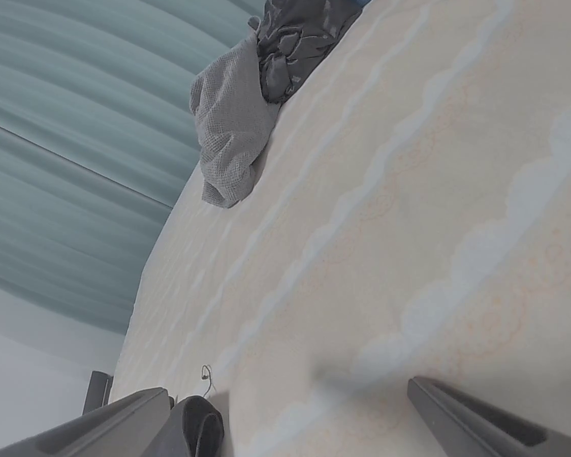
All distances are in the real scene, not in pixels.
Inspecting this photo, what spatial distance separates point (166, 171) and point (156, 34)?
0.76 metres

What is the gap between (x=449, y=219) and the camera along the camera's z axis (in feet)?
0.30

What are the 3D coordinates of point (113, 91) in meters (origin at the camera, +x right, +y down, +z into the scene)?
(-0.922, -0.765, 1.203)

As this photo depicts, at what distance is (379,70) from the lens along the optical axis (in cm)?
18.3

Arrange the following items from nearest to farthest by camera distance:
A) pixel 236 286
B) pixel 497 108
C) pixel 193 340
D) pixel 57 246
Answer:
pixel 497 108
pixel 236 286
pixel 193 340
pixel 57 246

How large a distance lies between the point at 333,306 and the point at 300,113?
231 millimetres

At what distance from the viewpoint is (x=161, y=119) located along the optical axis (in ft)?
4.42

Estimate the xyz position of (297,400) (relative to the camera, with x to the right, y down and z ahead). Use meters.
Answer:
(0.006, 0.083, 0.112)

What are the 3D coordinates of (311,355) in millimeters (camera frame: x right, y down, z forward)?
(13, 62, 120)

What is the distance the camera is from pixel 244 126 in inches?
12.41

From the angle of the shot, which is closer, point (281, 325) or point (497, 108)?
point (497, 108)

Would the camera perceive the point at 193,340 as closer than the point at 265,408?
No

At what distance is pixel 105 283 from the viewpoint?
1.87 meters

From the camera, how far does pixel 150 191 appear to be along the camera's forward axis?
5.122 ft

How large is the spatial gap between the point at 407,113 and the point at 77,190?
1928mm

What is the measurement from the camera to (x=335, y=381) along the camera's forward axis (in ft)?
0.33

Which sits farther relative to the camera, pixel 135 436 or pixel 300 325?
pixel 300 325

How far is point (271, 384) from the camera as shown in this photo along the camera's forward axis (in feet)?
0.44

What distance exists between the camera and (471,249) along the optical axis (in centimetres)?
8.0

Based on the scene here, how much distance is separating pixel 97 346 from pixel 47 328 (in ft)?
1.70

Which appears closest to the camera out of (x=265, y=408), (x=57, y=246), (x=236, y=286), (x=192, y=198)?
(x=265, y=408)

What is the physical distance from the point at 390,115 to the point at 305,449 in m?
0.18

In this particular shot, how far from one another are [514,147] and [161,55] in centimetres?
156.8
